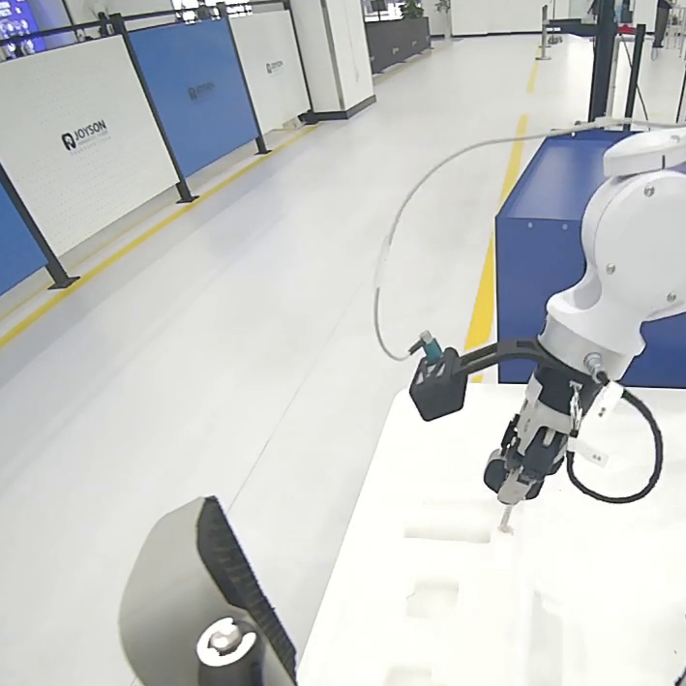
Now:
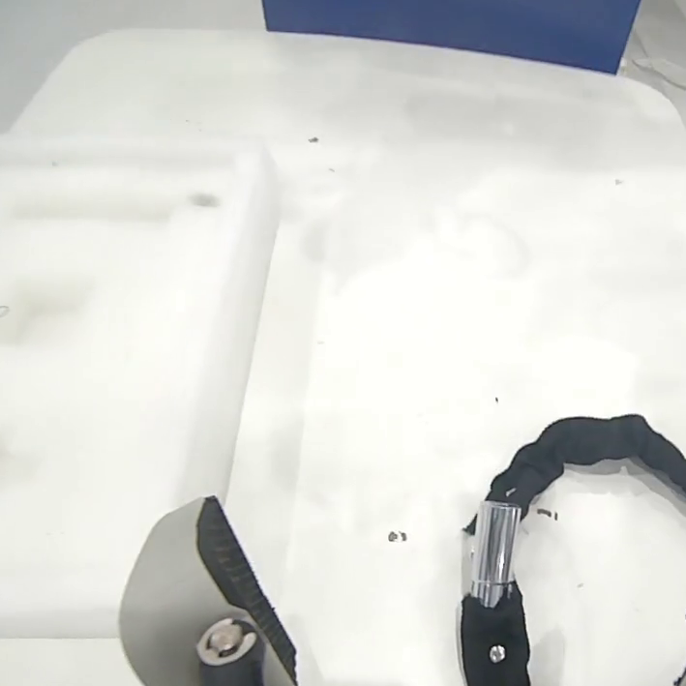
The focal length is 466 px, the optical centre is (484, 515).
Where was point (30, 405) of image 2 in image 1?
[435, 654]
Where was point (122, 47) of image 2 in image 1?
hidden
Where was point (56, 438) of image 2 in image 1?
[453, 676]
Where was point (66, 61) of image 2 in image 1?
[394, 410]
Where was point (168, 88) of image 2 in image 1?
[458, 433]
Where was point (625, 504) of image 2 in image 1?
out of view
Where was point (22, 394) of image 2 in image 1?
[430, 647]
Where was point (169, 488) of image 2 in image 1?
out of view
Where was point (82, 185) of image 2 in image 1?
[435, 515]
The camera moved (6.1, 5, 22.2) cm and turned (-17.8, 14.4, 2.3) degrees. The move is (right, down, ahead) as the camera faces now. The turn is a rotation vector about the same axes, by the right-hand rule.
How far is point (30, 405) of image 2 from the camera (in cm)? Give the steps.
In image 1: (435, 654)
Lens distortion: too large to triangulate
Estimated depth: about 20.4 cm
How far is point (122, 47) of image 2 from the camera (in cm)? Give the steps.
In image 1: hidden, so can't triangulate
Estimated depth: about 38.0 cm
